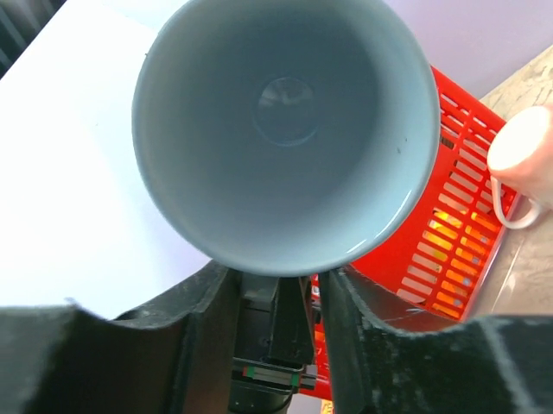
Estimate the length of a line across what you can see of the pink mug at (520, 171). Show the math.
Actual size ~ 12.8 cm
Opposite edges: (520, 112), (520, 228)
Apparent size = 228 - 112 = 116 px
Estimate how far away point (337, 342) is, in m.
0.097
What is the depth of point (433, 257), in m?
0.395
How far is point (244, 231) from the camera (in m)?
0.119
